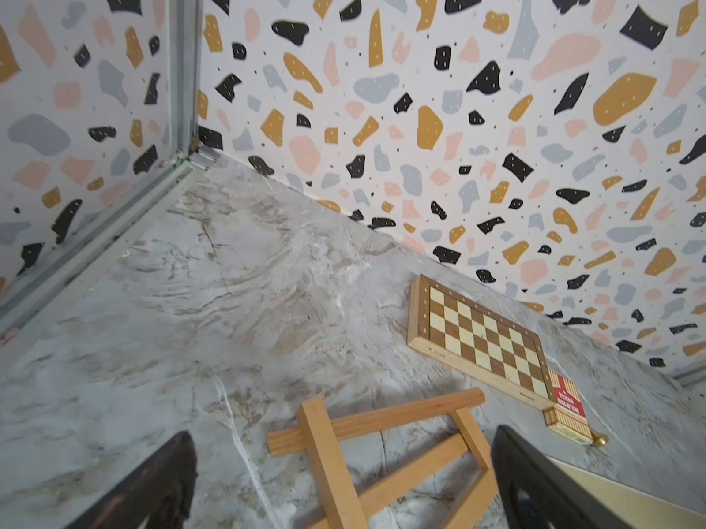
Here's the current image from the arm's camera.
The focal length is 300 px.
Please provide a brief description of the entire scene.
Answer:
A marbled grey surface holds a wooden frame-like structure, a checkered board with a wooden border, and a small yellow and red box. Behind them is a white wall covered in a terrazzo-style pattern of black, mustard, pink and grey shapes. Two dark, blurred gripper fingers are visible at the bottom edge.
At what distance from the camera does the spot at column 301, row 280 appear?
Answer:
The depth is 41.8 cm.
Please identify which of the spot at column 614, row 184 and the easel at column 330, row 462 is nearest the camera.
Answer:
Should be the easel at column 330, row 462.
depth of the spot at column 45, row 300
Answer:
29.1 cm or so.
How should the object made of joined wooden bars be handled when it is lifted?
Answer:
It should be grasped firmly by one of its wooden bars and lifted slowly, so that it does not strike the nearby items.
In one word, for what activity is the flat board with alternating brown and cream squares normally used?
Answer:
Gaming
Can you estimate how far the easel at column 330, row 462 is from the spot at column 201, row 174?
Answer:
About 43.0 cm apart.
